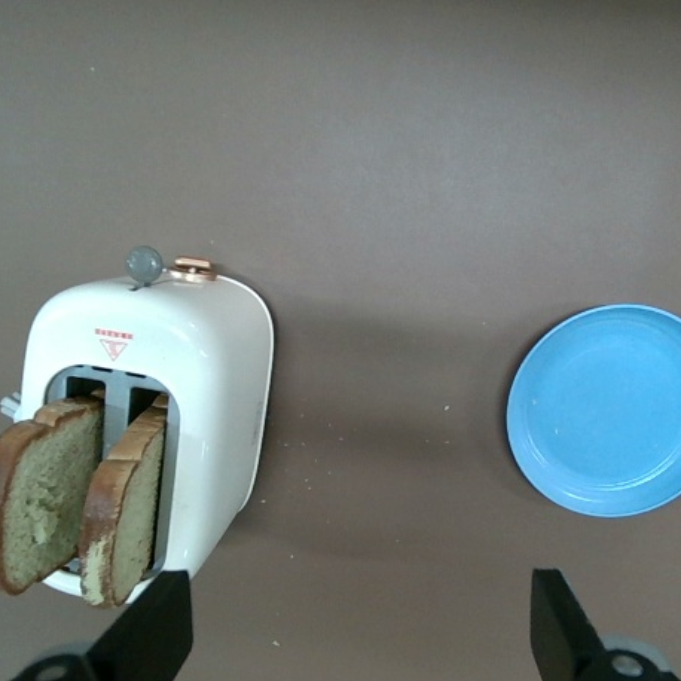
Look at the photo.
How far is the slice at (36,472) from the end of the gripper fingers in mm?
257 mm
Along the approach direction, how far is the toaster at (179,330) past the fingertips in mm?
202 mm
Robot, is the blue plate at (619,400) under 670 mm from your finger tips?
yes
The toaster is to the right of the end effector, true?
no
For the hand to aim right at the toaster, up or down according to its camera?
up
